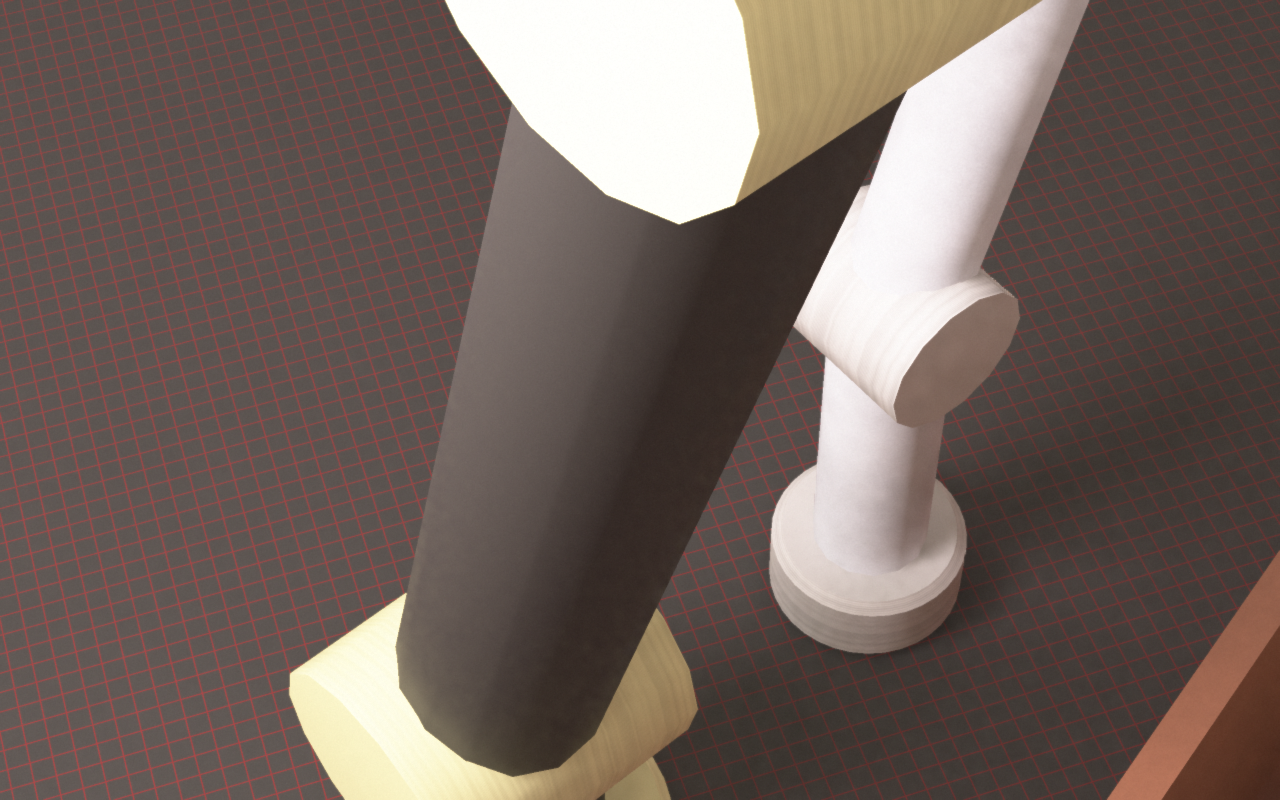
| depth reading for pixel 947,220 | 78.1 centimetres |
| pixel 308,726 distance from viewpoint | 80.3 centimetres |
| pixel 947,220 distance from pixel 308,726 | 26.3 centimetres |
